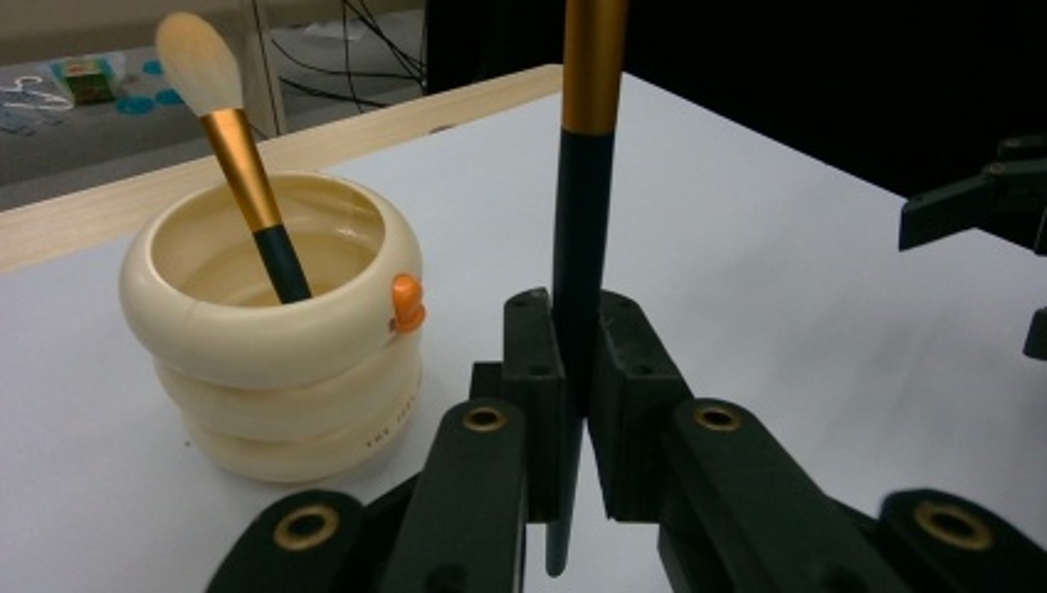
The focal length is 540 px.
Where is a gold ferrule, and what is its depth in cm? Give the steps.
Pixel: (223, 122)
Endpoints: (219, 109), (266, 226)
Size in the image = √((266 - 219)² + (226 - 109)²) = 126 px
True size ≈ 4.5 cm
Depth = focal length · true size / size in the image = 540 · 4.5 / 126 = 19.3 cm
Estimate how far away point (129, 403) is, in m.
0.242
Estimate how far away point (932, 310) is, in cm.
37.5
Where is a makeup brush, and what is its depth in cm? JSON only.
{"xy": [201, 70], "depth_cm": 18.9}
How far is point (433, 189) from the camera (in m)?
0.403
